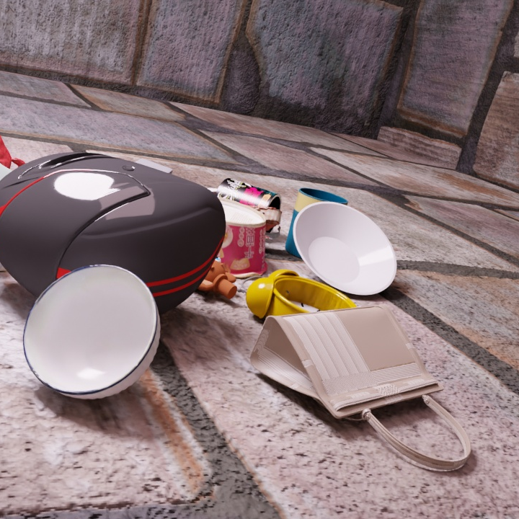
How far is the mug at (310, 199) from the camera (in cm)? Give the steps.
Edge pixels: (336, 194), (286, 250)
True span ≈ 12.7 cm
Span in pixels = √((336 − 286)² + (250 − 194)²) = 75 px
Focal length ≈ 660 px
Distance = focal length × true span / span in pixels = 660 × 12.7 / 75 = 111.8 cm
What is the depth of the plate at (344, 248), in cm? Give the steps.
Edge pixels: (296, 248), (393, 248)
True span ≈ 14.9 cm
Span in pixels = 393 − 296 = 97 px
Distance = focal length × true span / span in pixels = 660 × 14.9 / 97 = 101.4 cm
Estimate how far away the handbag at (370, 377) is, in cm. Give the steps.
Edge pixels: (263, 324), (471, 449)
True span ≈ 23.8 cm
Span in pixels = √((471 − 263)² + (449 − 324)²) = 243 px
Distance = focal length × true span / span in pixels = 660 × 23.8 / 243 = 64.6 cm
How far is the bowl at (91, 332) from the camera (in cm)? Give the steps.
Edge pixels: (23, 334), (159, 333)
True span ≈ 11.9 cm
Span in pixels = √((159 − 23)² + (334 − 333)²) = 136 px
Distance = focal length × true span / span in pixels = 660 × 11.9 / 136 = 57.8 cm
